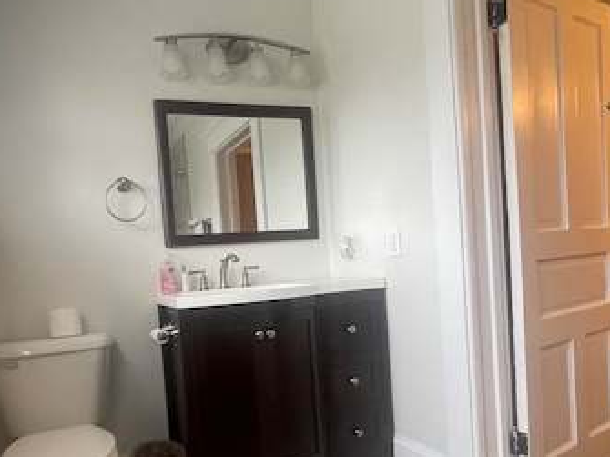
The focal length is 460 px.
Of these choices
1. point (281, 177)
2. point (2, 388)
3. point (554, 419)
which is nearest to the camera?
point (2, 388)

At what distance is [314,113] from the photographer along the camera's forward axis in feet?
7.92

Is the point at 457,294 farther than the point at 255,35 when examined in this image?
No

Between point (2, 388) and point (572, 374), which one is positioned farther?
point (572, 374)

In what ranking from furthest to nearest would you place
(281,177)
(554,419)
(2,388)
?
(281,177) → (554,419) → (2,388)

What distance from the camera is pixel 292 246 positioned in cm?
228

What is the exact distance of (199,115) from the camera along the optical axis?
2.13m

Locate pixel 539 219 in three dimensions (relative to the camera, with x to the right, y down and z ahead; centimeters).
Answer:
(79, -1, 179)

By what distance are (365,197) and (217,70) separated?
2.87 feet

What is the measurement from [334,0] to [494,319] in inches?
62.3

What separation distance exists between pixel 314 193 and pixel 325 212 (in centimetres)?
11

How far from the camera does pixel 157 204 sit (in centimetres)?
198

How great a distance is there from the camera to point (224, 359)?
5.24ft

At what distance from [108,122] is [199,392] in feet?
3.99

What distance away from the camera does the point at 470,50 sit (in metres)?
1.71

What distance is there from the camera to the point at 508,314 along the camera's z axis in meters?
1.69

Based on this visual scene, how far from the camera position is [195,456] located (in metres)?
1.53

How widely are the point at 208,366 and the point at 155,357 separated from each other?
477 millimetres

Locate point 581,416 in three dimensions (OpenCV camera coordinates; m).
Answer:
(1.03, 0.73, 1.88)

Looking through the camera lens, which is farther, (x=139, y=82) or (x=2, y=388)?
(x=139, y=82)

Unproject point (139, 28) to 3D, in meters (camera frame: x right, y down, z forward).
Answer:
(-0.75, -0.87, 2.05)

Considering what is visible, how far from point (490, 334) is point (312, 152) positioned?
1.19 m

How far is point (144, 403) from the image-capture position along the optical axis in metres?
1.86
